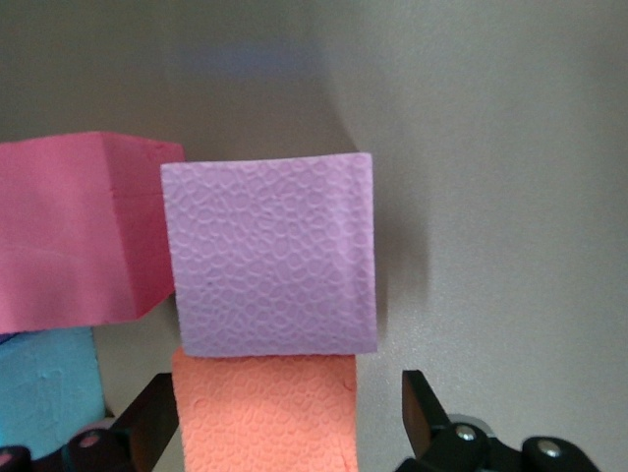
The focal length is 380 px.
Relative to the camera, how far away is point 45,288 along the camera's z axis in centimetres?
11.6

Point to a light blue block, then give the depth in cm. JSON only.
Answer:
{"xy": [42, 384], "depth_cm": 15.3}

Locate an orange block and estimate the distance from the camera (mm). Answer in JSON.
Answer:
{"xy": [265, 412], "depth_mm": 116}

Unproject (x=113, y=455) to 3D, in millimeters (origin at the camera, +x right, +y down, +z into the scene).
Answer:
(-50, 55, 95)

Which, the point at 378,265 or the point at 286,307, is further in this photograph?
the point at 378,265

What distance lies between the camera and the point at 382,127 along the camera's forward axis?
0.16 metres

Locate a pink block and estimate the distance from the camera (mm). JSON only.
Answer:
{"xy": [78, 231], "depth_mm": 112}

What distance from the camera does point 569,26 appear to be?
15.1 cm

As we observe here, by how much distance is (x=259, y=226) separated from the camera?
0.11 meters

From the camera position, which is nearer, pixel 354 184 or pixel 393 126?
pixel 354 184

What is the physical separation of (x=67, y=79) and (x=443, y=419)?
0.20m

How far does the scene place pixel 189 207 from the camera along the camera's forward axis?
10.6cm

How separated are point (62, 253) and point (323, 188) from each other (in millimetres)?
81

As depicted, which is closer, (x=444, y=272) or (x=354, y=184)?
(x=354, y=184)

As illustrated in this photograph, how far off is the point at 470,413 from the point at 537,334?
49mm

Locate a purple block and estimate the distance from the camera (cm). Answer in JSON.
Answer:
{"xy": [269, 255], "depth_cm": 10.7}

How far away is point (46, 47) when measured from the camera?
0.16 metres

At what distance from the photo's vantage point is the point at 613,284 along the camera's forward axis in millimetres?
167

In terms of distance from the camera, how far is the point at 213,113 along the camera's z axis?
0.539 ft

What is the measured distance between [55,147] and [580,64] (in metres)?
0.19

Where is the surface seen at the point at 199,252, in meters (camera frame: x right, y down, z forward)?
(-0.033, 0.005, 0.108)
